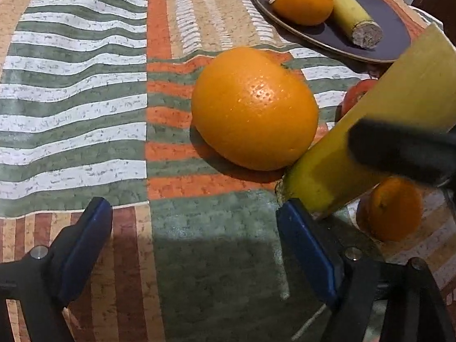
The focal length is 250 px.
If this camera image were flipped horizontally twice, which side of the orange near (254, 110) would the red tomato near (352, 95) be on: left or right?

Right

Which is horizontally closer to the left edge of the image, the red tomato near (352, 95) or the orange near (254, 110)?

The orange

